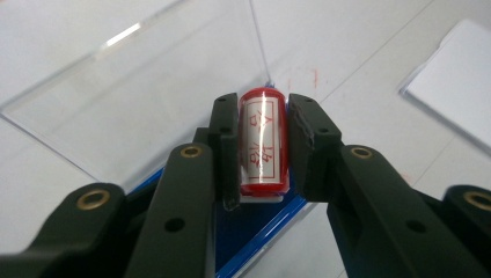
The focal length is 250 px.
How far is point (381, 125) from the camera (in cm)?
20.1
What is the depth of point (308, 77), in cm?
21.8
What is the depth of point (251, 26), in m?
0.240
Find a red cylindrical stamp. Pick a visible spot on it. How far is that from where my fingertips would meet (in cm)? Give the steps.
Where the fingertips would meet: at (256, 128), depth ≈ 10.8 cm
Red cylindrical stamp: at (263, 109), depth ≈ 10.6 cm
Ahead = object depth - fingertip depth = 10.6 - 10.8 = -0.2 cm
Right of the fingertips ≈ 0.3 cm
Down from the fingertips ≈ -0.8 cm
Straight-line distance = √(ahead² + right² + down²) = √((-0.2)² + 0.3² + (-0.8)²) = 0.9 cm
